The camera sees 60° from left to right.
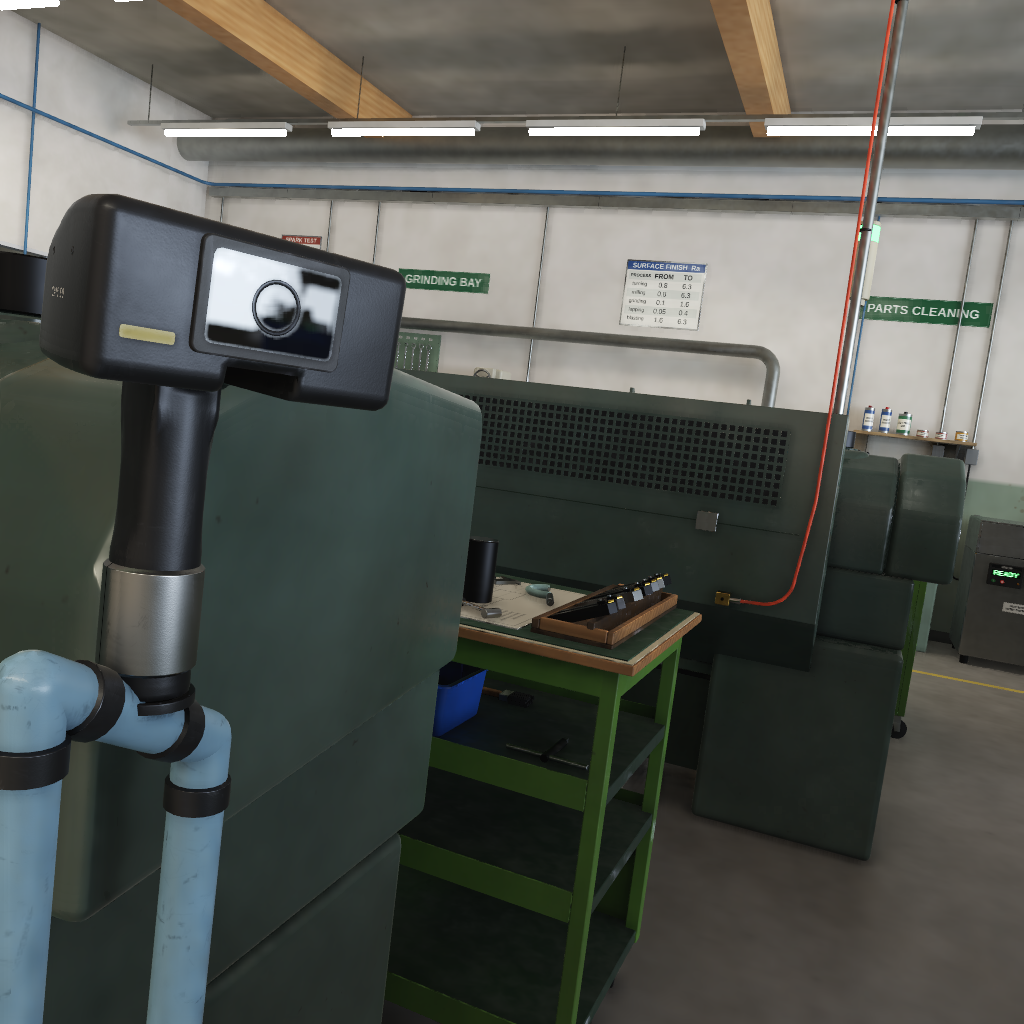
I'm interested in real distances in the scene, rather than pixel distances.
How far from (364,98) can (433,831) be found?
6668mm

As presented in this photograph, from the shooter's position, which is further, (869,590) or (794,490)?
(869,590)

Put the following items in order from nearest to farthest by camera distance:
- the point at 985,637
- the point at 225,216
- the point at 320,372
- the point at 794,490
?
the point at 320,372 < the point at 794,490 < the point at 985,637 < the point at 225,216

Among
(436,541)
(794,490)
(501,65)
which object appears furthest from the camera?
(501,65)

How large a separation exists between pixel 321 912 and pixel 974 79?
21.457 ft

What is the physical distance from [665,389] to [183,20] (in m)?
4.431

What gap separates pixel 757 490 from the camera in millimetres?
2524

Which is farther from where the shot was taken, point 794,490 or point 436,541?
point 794,490

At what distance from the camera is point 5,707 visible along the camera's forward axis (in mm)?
379

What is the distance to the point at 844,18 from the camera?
16.786ft

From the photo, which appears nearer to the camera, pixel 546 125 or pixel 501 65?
pixel 546 125

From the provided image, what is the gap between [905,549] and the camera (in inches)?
107.11

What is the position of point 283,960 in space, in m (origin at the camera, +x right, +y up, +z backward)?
(-0.246, -0.482, -0.951)

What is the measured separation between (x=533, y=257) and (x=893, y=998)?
6.302 metres

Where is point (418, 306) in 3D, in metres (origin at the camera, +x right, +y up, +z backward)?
(-0.827, 1.817, -7.816)

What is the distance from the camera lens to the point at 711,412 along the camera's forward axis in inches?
101.07

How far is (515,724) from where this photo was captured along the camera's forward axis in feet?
5.874

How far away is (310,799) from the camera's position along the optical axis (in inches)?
37.51

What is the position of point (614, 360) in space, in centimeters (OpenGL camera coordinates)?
(83.5, 123.4, -719.9)

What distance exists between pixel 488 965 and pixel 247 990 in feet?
3.237

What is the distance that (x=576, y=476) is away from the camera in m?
2.716

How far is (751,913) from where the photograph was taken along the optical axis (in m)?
2.362

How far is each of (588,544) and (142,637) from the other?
2.316m
